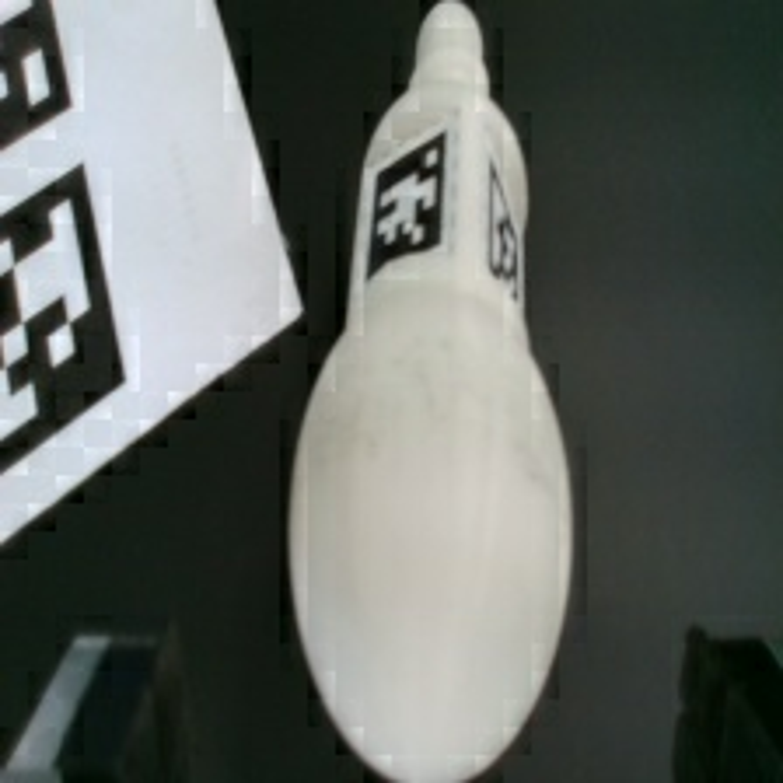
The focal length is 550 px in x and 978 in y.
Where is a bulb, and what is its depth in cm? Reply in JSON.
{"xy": [431, 533], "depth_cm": 9.3}
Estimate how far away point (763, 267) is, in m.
0.18
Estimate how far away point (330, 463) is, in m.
0.10
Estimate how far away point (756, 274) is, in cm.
17.5
